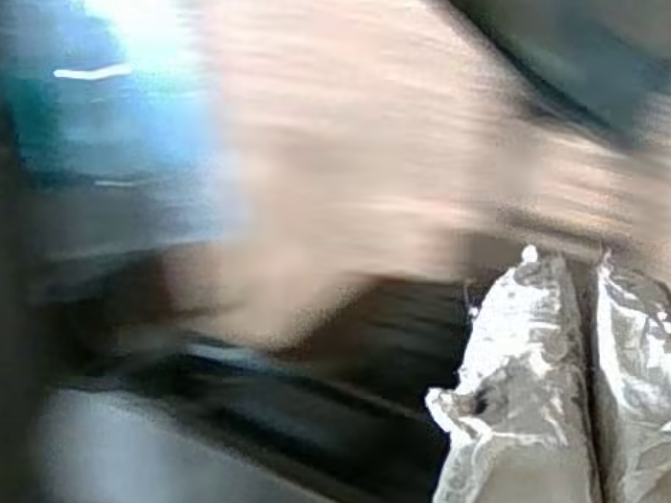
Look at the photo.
Question: Find out if the surface at (187,469) is farther than 24 centimeters from the camera
Reply YES or NO.
Answer: YES

Question: What's the distance from my viewpoint to the surface at (550,128)?
Answer: about 58.2 centimeters

Question: Tell me the distance from the camera to the surface at (224,174).
Answer: about 80.9 centimeters

Question: How far away does the surface at (574,23) sit from the point where this was shot?
Answer: about 36.0 centimeters

Question: How much distance separates the camera from the surface at (597,59)?
Answer: about 36.0 centimeters

